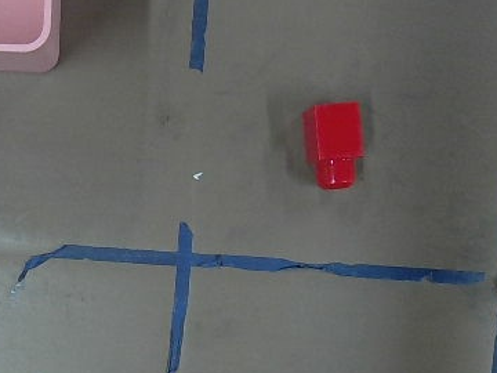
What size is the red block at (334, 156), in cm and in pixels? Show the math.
Physical size: about 5.8 cm
Edge pixels: (331, 102), (337, 188)
Size in pixels = sqrt((337 - 331)^2 + (188 - 102)^2) = 86 px
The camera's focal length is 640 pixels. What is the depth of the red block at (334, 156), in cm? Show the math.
Distance = focal length * physical size / size in pixels = 640 * 5.8 / 86 = 43.2 cm
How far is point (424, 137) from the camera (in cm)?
46.2
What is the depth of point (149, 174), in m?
0.457
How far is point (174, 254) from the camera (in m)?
0.461
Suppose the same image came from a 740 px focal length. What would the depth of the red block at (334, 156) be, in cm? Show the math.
Distance = focal length * physical size / size in pixels = 740 * 5.8 / 86 = 49.9 cm
